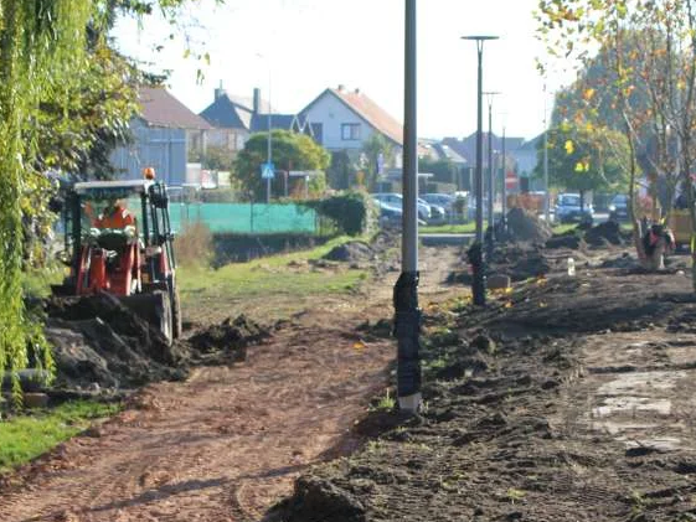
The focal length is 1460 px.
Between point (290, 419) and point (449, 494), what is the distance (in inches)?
200

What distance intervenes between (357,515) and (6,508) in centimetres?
316

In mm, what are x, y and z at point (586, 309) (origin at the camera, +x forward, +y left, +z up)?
(23597, -3870, -785)

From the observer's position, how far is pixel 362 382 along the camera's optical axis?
18.1 metres

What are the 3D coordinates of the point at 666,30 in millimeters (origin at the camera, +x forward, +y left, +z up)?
(25099, -5507, 3993)

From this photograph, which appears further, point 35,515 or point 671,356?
point 671,356

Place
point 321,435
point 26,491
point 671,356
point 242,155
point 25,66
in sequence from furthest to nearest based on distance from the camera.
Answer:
point 242,155 → point 671,356 → point 321,435 → point 26,491 → point 25,66

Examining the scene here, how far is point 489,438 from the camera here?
12.8 m

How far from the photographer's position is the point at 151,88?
23439 mm

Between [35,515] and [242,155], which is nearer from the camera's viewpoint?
[35,515]

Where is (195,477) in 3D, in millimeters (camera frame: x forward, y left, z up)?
(12436, 1288, -1836)

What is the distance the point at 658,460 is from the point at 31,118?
5.63m

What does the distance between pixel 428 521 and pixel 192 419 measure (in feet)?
20.7

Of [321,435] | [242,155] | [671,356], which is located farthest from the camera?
[242,155]

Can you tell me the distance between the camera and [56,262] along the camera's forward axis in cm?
2253

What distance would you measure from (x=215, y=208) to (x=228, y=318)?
26927 millimetres

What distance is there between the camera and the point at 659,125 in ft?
100

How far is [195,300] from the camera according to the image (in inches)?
1270

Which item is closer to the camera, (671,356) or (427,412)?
(427,412)

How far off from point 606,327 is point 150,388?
281 inches

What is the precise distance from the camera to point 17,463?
13235 millimetres

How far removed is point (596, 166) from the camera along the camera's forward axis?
2636 inches

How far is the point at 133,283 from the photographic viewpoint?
2164 cm
